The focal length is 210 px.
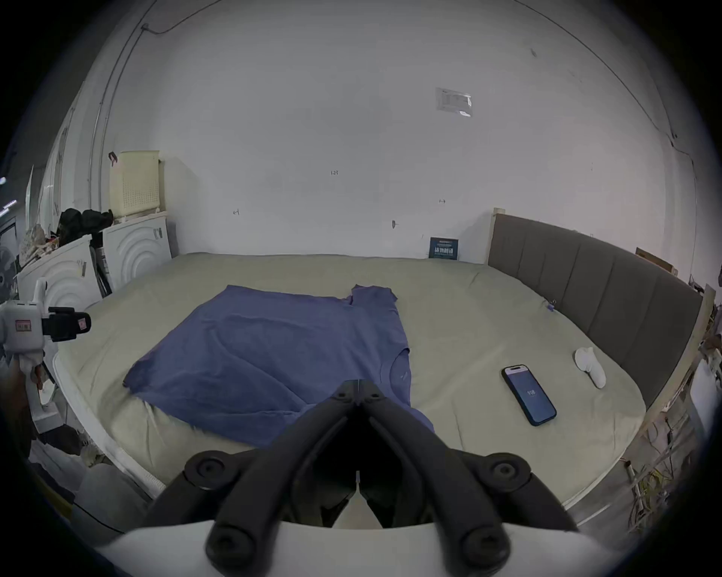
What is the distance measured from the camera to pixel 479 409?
296 mm

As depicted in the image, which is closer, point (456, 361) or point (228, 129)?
point (456, 361)

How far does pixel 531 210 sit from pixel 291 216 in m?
1.54

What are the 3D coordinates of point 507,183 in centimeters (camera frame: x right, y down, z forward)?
(89.9, -65.2, 100.9)

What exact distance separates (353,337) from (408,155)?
3.389 ft

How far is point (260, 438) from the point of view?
0.770ft

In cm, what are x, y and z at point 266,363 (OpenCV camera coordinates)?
(-18.6, 14.8, 37.8)

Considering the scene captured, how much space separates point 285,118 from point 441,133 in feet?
2.94

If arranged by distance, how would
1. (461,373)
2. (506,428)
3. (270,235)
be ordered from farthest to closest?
1. (270,235)
2. (461,373)
3. (506,428)

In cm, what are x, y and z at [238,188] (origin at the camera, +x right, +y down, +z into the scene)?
(-76.4, -62.7, 110.2)

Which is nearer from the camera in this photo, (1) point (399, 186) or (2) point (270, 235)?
(1) point (399, 186)

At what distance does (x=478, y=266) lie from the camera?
104.4 cm

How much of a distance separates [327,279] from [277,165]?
2.621ft

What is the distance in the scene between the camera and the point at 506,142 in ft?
2.96

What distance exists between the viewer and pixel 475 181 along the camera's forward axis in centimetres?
103.2

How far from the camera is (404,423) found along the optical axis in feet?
0.23

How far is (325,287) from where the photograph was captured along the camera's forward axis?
0.74 metres

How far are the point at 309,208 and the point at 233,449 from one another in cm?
116.8

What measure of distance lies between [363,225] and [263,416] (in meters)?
1.08

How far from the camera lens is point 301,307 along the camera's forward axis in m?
0.59

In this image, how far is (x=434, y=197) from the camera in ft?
3.58

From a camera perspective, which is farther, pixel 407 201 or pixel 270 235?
pixel 270 235

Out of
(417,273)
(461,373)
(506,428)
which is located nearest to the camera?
(506,428)
